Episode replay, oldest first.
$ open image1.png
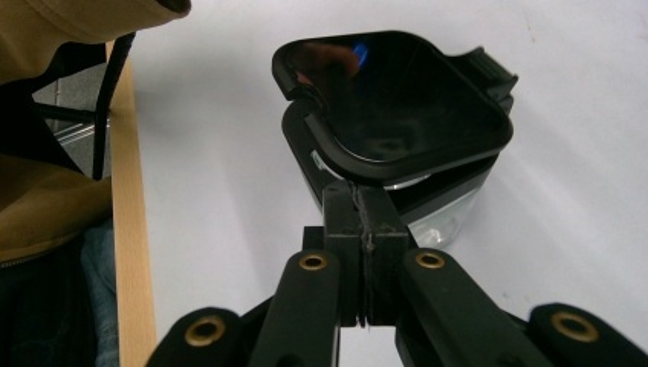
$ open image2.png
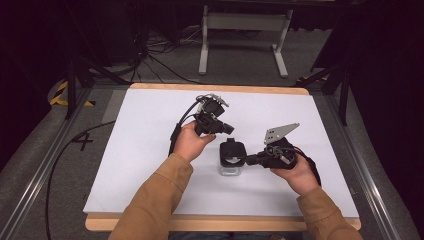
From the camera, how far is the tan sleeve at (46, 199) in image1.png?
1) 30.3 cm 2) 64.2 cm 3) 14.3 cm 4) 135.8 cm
1)

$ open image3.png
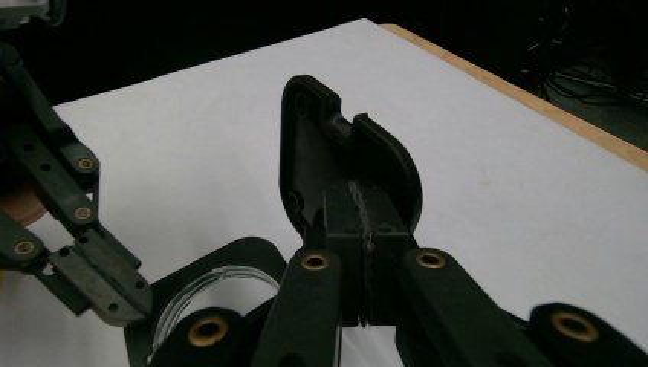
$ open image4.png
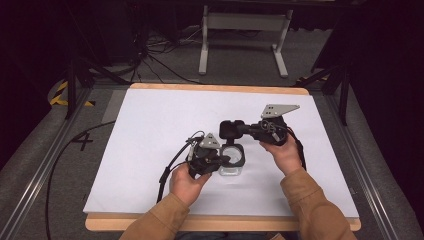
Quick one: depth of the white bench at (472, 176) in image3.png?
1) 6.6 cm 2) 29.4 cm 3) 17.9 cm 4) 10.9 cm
2)

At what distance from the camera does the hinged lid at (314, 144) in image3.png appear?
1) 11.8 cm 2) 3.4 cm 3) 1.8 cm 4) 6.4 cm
1)

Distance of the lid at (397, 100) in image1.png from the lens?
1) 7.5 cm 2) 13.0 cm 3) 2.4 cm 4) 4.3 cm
2)

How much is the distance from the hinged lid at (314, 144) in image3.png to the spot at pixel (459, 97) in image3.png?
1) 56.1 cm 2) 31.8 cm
2)

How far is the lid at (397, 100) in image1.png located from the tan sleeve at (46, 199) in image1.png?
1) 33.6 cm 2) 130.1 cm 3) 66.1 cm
1)

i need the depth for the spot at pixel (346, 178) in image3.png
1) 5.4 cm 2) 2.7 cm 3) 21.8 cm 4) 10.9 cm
4)

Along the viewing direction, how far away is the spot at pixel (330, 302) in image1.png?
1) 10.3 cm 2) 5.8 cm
2)

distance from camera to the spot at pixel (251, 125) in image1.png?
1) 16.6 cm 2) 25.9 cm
2)

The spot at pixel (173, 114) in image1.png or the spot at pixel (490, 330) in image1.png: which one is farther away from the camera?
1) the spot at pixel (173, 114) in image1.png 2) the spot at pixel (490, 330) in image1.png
1)

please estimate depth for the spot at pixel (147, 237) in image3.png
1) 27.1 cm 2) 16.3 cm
1)

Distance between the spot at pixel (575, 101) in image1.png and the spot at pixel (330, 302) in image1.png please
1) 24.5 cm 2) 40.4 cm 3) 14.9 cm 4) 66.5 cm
1)

